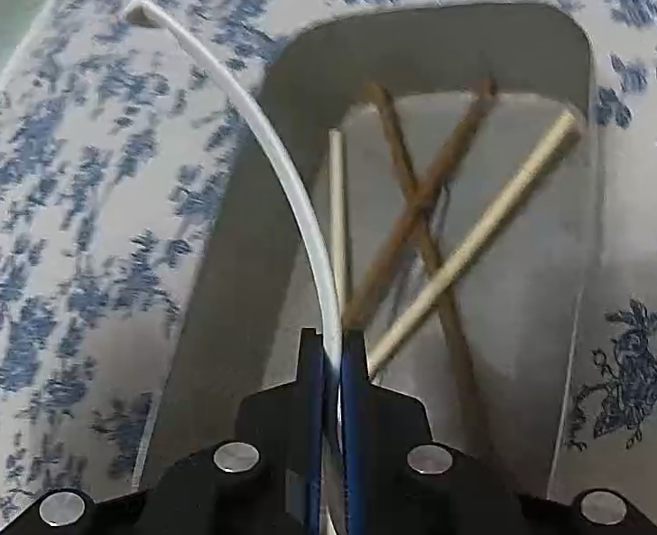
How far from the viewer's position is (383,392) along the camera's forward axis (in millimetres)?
104

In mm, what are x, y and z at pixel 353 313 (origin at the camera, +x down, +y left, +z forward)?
(17, -9, 210)

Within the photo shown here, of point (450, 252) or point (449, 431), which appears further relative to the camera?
point (450, 252)

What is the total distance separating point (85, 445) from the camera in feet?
0.83

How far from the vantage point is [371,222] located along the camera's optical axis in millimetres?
223

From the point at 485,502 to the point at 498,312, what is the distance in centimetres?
12.3

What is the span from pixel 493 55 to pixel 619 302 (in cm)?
10.2

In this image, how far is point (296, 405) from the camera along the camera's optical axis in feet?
0.33

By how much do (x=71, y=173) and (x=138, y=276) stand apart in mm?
120

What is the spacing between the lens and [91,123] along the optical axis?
353 mm

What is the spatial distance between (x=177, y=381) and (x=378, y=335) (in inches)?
2.95

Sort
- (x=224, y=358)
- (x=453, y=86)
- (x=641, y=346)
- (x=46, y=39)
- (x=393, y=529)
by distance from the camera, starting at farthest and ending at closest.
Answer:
(x=46, y=39) → (x=453, y=86) → (x=224, y=358) → (x=641, y=346) → (x=393, y=529)

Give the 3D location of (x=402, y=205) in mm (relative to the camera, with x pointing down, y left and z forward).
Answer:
(-24, -30, 219)

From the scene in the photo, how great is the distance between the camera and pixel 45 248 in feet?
1.06

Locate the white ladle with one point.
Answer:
(284, 180)

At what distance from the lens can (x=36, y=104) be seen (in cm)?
40.8

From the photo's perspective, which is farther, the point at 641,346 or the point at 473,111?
the point at 473,111

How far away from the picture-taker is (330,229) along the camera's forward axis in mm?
228
